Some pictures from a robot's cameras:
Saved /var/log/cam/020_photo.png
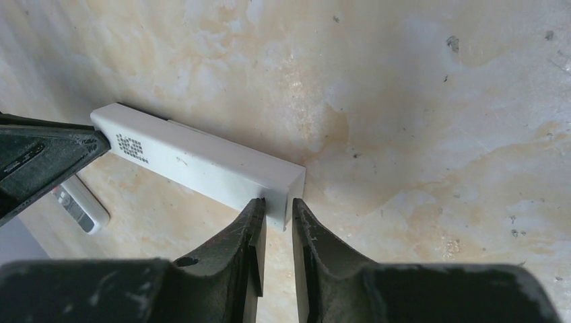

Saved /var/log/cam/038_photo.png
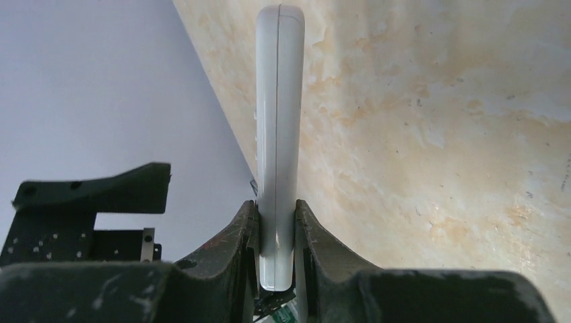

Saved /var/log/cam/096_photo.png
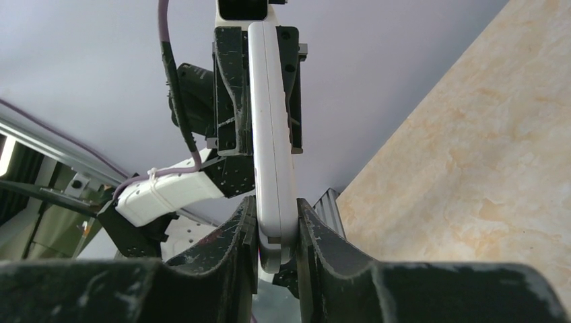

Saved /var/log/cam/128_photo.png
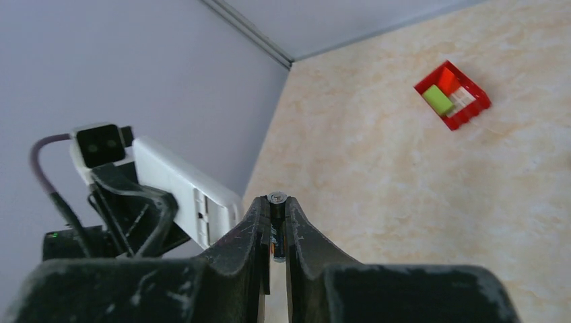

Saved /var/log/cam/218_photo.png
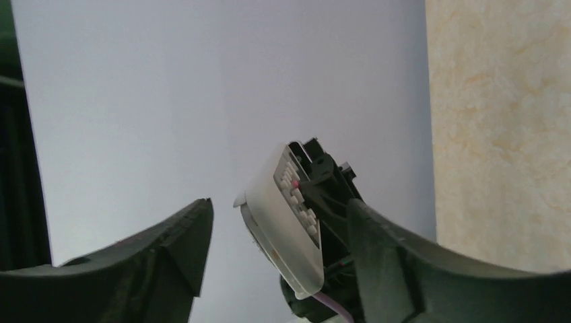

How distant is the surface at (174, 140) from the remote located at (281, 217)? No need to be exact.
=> 0.63 meters
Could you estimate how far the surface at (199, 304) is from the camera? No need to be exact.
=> 0.72 meters
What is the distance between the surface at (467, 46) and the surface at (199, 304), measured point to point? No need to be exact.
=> 0.79 meters
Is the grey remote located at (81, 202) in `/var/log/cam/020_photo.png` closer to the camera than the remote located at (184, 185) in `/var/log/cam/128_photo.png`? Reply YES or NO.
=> NO
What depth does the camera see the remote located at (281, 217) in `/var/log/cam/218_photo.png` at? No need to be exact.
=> 0.12 meters
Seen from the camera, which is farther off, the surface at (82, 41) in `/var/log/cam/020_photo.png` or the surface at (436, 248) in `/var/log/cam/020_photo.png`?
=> the surface at (82, 41) in `/var/log/cam/020_photo.png`
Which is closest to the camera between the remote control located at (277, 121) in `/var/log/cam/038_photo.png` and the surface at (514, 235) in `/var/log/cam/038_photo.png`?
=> the remote control located at (277, 121) in `/var/log/cam/038_photo.png`
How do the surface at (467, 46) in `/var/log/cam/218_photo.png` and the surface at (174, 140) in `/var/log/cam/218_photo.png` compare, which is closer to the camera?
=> the surface at (467, 46) in `/var/log/cam/218_photo.png`
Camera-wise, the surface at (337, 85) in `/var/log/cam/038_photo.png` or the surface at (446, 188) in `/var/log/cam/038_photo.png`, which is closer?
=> the surface at (446, 188) in `/var/log/cam/038_photo.png`
